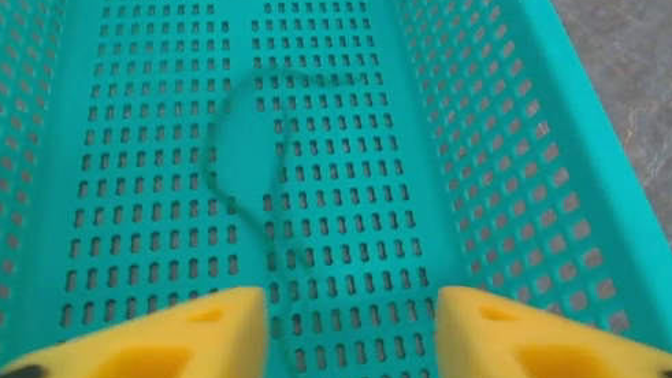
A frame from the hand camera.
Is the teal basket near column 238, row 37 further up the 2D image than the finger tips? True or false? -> true
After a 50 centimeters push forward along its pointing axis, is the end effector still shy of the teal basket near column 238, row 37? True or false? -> false
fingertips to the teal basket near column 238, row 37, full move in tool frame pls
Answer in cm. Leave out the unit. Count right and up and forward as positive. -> -6.9, -3.0, 24.7
